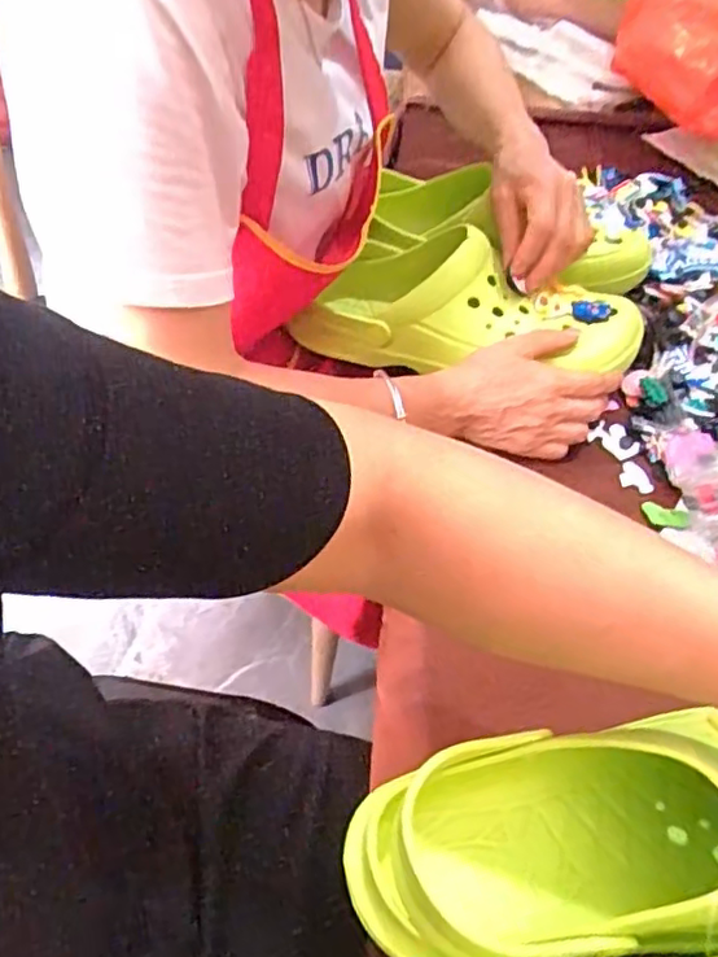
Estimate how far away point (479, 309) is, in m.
0.551
